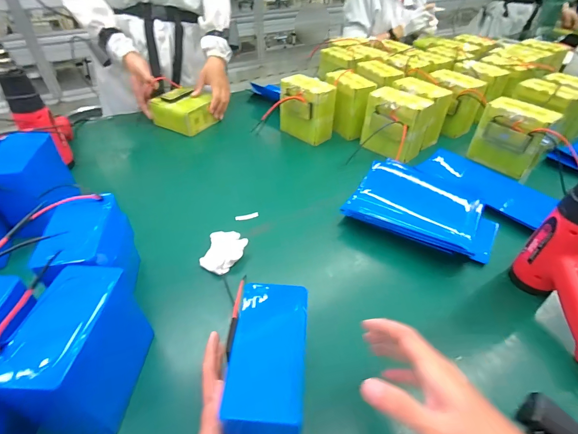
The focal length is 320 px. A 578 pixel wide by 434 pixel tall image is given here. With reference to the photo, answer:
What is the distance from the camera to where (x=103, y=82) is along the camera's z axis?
103.8 cm

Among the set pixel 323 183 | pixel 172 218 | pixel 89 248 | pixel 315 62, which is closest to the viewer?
pixel 89 248

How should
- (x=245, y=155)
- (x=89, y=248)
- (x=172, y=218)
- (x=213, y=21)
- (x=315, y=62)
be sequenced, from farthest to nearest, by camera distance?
(x=315, y=62) > (x=213, y=21) > (x=245, y=155) > (x=172, y=218) > (x=89, y=248)

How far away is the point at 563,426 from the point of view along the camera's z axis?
0.868 feet

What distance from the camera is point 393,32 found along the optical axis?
1497 mm

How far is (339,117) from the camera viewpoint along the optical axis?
906mm

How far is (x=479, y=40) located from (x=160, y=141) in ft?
3.798

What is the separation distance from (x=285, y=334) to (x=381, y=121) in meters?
0.638

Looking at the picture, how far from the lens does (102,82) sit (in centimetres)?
104.1

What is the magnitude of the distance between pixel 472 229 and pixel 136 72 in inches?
35.60

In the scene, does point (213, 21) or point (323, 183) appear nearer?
point (323, 183)

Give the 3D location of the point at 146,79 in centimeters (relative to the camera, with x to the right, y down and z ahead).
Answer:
(-38.8, -37.1, 89.5)

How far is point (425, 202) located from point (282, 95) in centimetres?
47.2

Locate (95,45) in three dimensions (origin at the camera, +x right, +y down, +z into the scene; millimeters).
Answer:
(-531, -468, 906)

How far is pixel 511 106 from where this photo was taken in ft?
2.432

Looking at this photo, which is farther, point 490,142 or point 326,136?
point 326,136

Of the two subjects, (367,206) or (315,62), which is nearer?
(367,206)

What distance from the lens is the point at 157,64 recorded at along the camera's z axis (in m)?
0.988

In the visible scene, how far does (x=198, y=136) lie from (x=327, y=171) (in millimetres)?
382

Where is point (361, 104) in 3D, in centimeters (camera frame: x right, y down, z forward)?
(18.7, -28.8, 84.5)

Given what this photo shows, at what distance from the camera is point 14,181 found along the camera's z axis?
0.547m

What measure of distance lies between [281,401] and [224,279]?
11.39 inches

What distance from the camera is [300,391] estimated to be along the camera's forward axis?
288 mm
